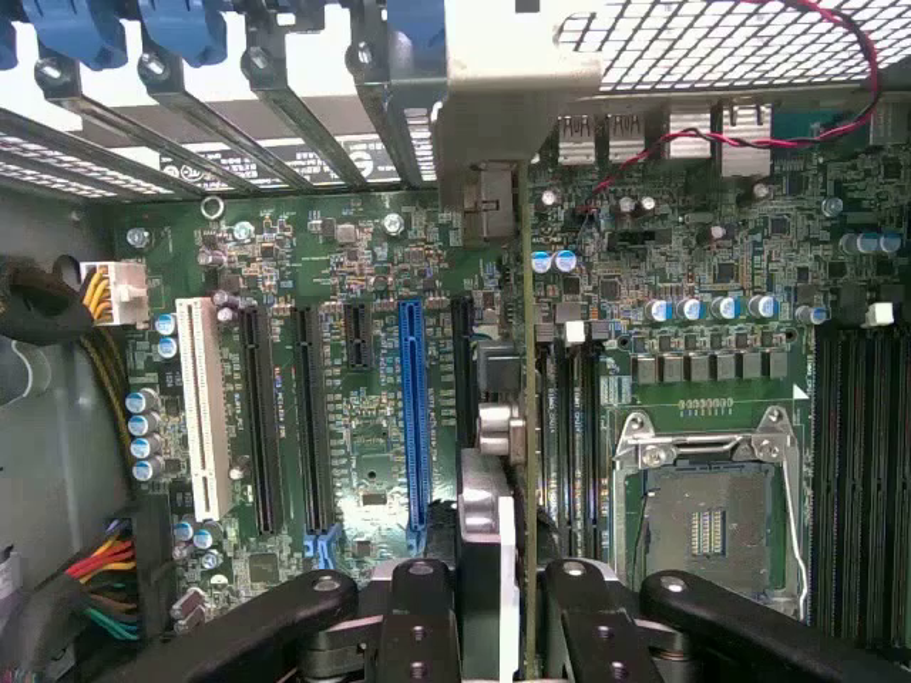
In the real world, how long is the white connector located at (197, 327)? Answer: about 8.4 centimeters
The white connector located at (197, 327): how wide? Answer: about 1.4 centimeters
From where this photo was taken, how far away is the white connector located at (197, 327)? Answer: about 20.7 centimeters
